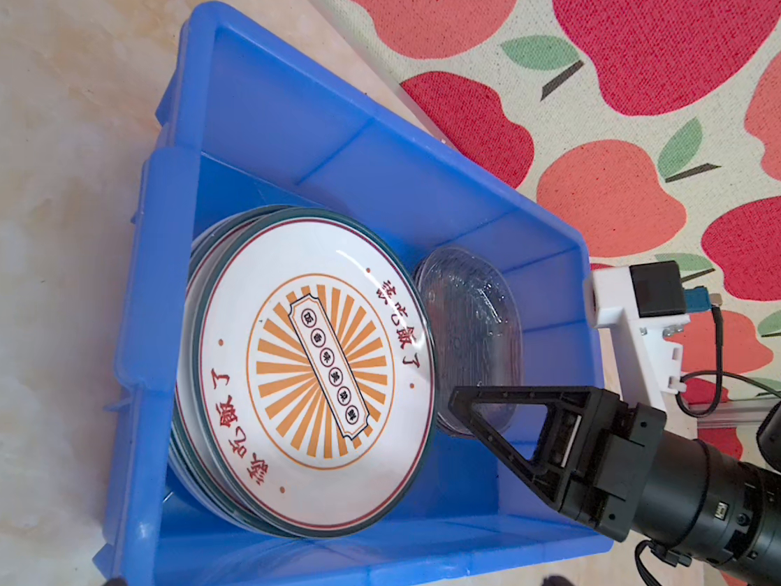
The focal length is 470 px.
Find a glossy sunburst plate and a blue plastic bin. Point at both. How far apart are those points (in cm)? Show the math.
Glossy sunburst plate: pixel (307, 341), depth ≈ 27.7 cm
Blue plastic bin: pixel (270, 134), depth ≈ 28.3 cm
Offset across the image ≈ 11.8 cm
Depth offset = 28.3 − 27.7 = 0.6 cm
Total distance = √(offset across the image² + depth offset²) = √(11.8² + 0.6²) = 11.8 cm
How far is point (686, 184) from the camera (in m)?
0.50
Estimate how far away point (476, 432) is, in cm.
28.3
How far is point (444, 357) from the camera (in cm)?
38.9
